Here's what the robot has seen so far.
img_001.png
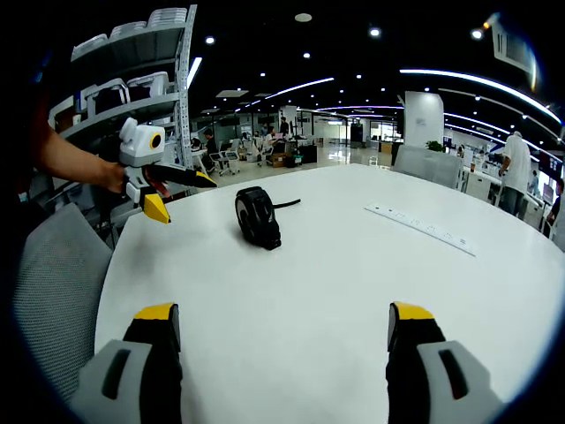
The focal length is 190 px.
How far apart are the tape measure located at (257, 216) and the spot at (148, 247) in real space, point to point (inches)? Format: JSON {"estimate_in": 9.4}
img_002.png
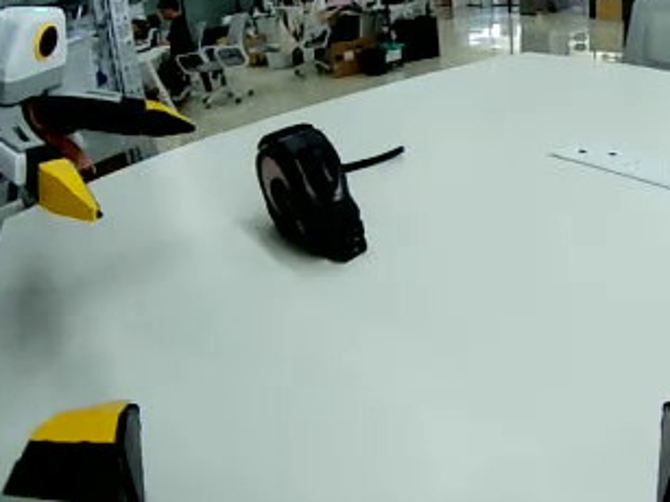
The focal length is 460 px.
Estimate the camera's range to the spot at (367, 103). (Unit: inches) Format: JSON {"estimate_in": 28.0}
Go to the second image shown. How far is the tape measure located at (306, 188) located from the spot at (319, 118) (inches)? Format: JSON {"estimate_in": 14.9}
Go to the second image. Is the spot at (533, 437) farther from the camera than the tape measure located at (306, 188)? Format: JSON {"estimate": false}
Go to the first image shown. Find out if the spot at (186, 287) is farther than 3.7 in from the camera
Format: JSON {"estimate": true}
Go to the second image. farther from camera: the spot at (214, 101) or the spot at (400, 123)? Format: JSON {"estimate": "spot at (214, 101)"}
